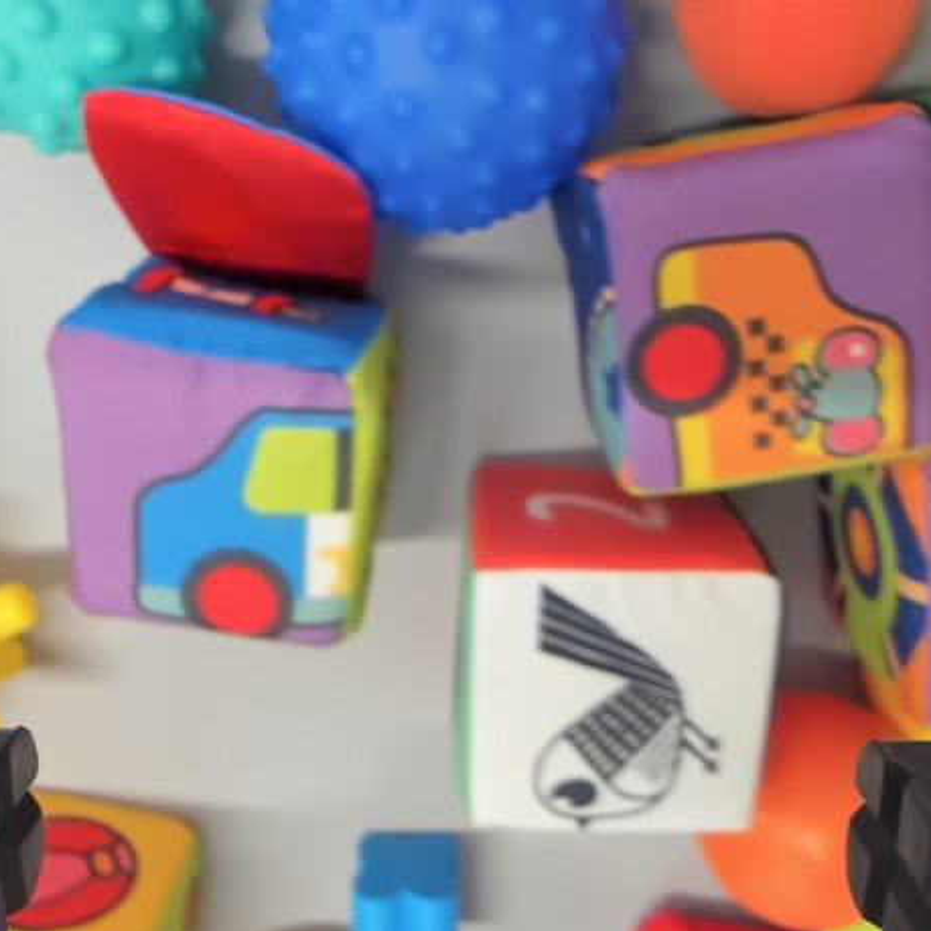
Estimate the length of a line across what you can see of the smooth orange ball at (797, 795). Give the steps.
True span ≈ 7.0 cm
Endpoints: (771, 921), (819, 695)
Span in pixels = √((819 − 771)² + (921 − 695)²) = 231 px
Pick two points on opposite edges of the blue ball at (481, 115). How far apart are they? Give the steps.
True span ≈ 7.5 cm
Endpoints: (287, 115), (609, 115)
Span in pixels = 609 − 287 = 322 px
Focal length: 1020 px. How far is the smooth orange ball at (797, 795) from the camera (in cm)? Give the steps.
Depth = focal length × true span ÷ span in pixels = 1020 × 7.0 ÷ 231 = 30.9 cm
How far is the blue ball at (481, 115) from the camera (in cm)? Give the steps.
Depth = focal length × true span ÷ span in pixels = 1020 × 7.5 ÷ 322 = 23.8 cm
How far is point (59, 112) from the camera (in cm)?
24.4
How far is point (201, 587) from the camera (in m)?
0.255
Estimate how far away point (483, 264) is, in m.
0.306
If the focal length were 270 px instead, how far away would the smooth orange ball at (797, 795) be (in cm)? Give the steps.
Depth = focal length × true span ÷ span in pixels = 270 × 7.0 ÷ 231 = 8.2 cm
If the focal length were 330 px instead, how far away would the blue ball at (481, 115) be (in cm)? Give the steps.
Depth = focal length × true span ÷ span in pixels = 330 × 7.5 ÷ 322 = 7.7 cm
